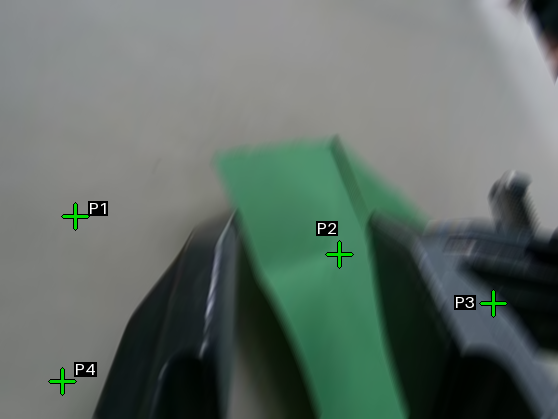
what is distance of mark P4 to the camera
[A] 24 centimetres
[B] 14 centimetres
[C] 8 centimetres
[C] 8 centimetres
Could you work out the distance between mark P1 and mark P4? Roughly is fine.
3 centimetres.
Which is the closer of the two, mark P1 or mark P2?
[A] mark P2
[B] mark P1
[B] mark P1
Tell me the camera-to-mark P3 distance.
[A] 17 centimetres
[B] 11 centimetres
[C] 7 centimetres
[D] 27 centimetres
[C] 7 centimetres
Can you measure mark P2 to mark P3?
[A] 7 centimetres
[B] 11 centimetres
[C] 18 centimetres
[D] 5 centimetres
[A] 7 centimetres
